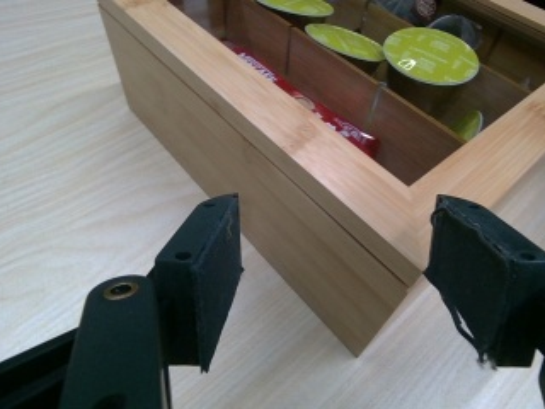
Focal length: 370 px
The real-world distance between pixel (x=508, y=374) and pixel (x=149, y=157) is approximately 23.9 centimeters.
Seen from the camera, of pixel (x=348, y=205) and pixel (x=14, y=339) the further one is pixel (x=14, y=339).
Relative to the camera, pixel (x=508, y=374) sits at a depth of 17.0 centimeters.
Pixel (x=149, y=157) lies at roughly 24.9 centimeters from the camera.
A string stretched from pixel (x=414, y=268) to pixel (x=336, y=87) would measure 13.6 centimeters.
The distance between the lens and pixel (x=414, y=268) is 10.1 centimeters.
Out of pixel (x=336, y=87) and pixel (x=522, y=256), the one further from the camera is pixel (x=336, y=87).
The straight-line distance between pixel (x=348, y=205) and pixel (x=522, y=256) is 6.0 centimeters.
